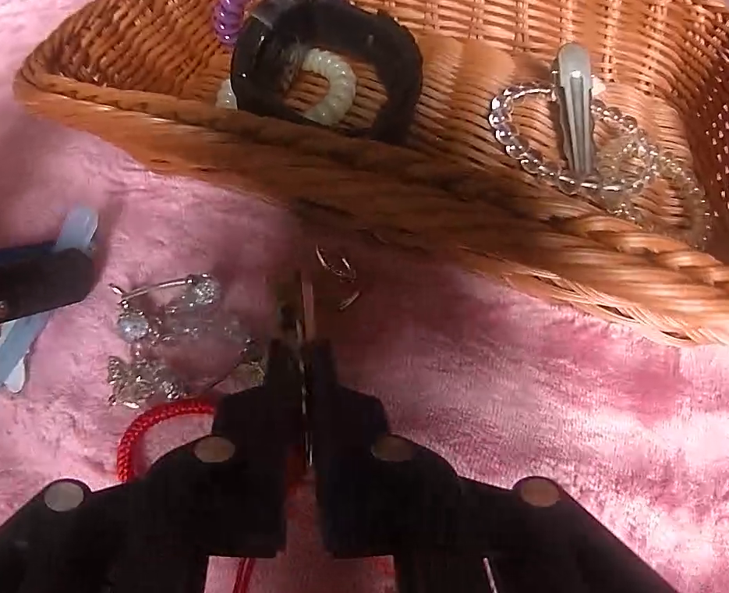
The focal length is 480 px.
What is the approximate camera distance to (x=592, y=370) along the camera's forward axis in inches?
5.31

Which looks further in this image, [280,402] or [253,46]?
[253,46]

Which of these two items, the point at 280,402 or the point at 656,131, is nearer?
the point at 280,402

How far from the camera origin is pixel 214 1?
201mm

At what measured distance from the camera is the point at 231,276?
150 mm

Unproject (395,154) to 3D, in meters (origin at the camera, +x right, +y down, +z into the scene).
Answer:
(0.007, -0.029, 0.095)

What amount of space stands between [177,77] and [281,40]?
7.5cm

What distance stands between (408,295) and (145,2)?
0.554ft

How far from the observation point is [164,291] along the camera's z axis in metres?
0.145

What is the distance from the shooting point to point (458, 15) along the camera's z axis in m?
0.213

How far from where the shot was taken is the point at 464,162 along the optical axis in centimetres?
16.0

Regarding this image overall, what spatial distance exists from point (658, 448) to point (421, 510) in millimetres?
98

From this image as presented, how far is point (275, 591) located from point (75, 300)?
0.359 feet

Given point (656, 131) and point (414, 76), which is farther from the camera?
point (656, 131)

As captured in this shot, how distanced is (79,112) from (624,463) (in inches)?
7.41

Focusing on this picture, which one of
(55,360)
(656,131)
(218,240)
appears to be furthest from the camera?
(656,131)

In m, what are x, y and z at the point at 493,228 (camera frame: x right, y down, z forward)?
(0.025, -0.013, 0.090)

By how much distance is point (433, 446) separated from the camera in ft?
0.406

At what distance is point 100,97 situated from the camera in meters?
0.112

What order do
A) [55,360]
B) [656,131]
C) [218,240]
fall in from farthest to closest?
[656,131], [218,240], [55,360]

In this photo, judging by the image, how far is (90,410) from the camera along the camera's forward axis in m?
0.123

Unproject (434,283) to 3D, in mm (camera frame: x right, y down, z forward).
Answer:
(22, -4, 150)

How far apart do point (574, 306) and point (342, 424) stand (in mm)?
93
